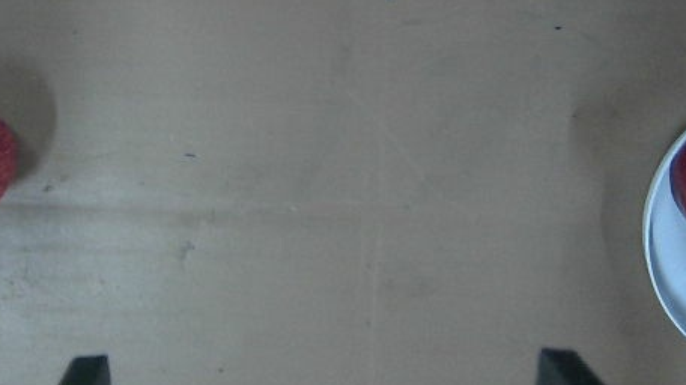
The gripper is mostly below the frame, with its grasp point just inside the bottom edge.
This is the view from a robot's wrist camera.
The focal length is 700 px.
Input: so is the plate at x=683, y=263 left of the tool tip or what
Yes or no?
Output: No.
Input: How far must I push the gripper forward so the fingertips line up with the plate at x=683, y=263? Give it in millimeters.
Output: 274 millimeters.
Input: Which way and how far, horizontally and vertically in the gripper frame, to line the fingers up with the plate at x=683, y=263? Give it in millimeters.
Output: 250 millimeters right, 61 millimeters down.
